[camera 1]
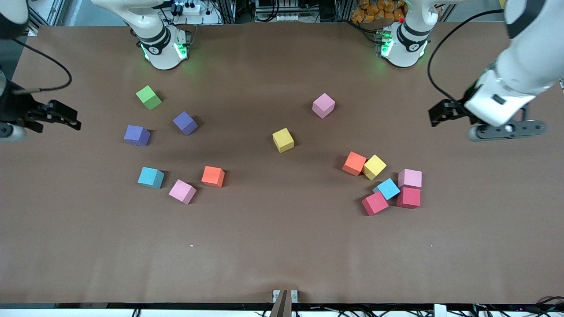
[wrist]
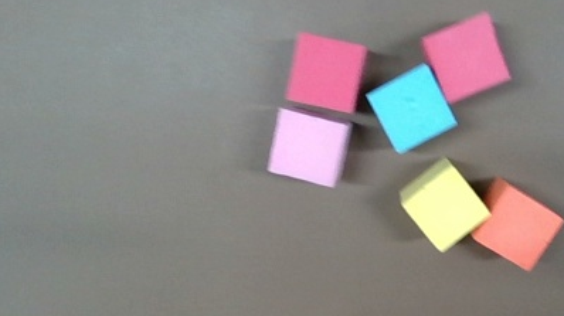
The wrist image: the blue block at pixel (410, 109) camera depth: 48.8 centimeters
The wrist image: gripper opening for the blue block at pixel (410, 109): 6.0 centimeters
